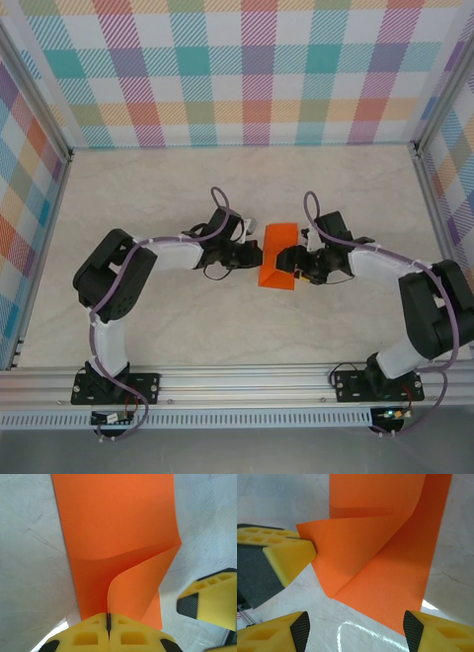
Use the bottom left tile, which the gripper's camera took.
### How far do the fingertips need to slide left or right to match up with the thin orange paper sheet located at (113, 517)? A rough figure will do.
right: 4 mm

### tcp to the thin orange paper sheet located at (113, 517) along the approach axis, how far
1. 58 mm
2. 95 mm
1

